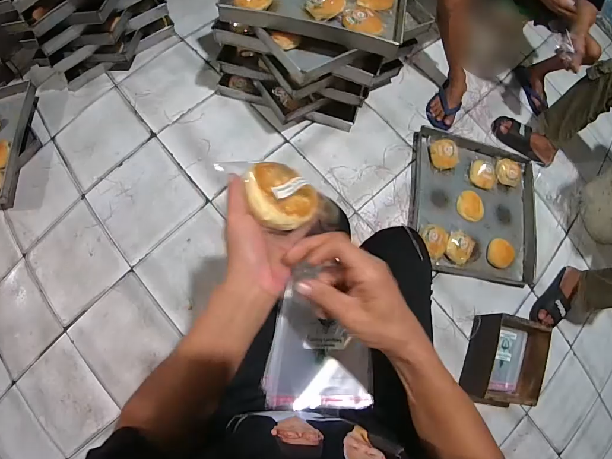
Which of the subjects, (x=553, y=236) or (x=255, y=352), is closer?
(x=255, y=352)

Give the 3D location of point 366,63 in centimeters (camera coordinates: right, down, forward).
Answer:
(15.8, -43.4, 87.8)

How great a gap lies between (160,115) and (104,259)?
1.612 feet

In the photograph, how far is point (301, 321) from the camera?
0.462 metres

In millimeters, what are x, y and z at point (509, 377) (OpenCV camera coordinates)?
(607, 434, 895)

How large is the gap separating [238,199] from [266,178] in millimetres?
47

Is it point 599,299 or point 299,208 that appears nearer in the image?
point 299,208

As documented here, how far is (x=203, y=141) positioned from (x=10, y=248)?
75.1 centimetres

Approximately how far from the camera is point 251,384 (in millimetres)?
417

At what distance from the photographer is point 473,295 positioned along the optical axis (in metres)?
1.023

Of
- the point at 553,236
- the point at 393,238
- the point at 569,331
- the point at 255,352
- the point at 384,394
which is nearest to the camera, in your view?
the point at 255,352

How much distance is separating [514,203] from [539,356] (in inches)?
20.86

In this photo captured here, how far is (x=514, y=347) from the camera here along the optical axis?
2.982 ft

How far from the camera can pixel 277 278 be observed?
375 millimetres

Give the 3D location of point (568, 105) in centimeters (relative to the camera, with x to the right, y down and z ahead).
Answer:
(87.2, -42.0, 93.0)

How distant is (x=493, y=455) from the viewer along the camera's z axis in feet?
1.045

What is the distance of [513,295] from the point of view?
1041 mm

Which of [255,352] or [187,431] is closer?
[187,431]

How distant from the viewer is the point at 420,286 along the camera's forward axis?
1.903 feet

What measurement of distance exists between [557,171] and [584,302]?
1.969 ft

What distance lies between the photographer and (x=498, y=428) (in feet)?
3.032

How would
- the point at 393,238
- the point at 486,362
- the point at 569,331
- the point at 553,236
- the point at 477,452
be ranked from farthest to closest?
1. the point at 553,236
2. the point at 569,331
3. the point at 486,362
4. the point at 393,238
5. the point at 477,452

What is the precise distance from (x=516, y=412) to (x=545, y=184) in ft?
2.782
